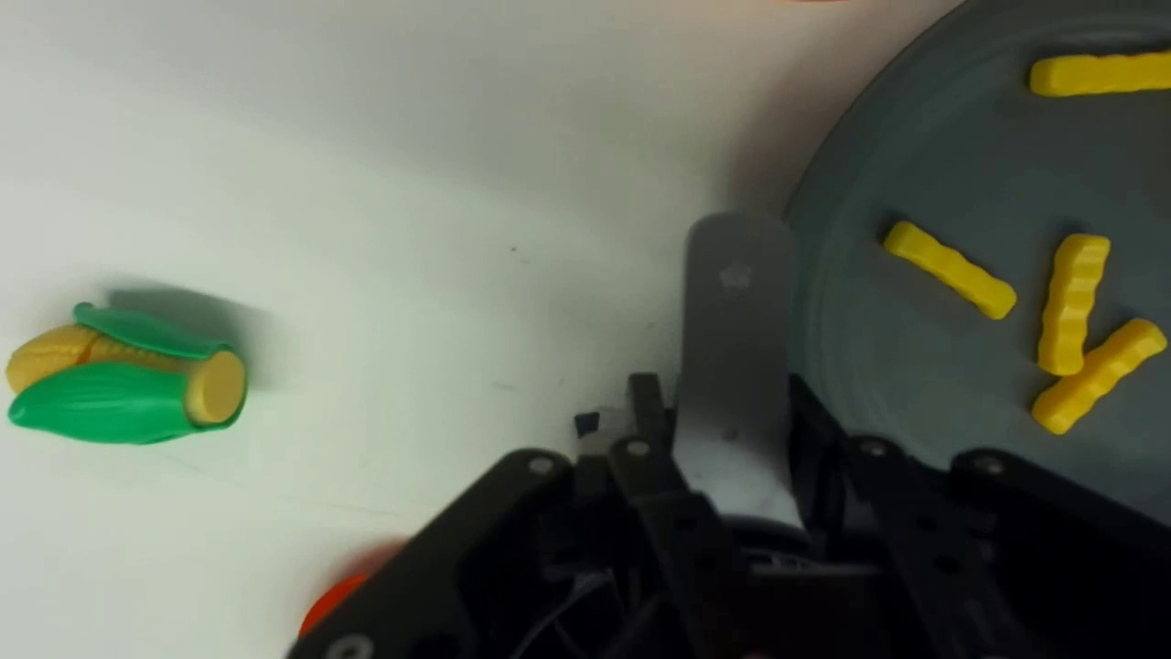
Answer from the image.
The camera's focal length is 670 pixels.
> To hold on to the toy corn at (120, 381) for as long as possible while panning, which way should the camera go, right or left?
left
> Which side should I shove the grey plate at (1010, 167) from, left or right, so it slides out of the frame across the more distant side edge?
right
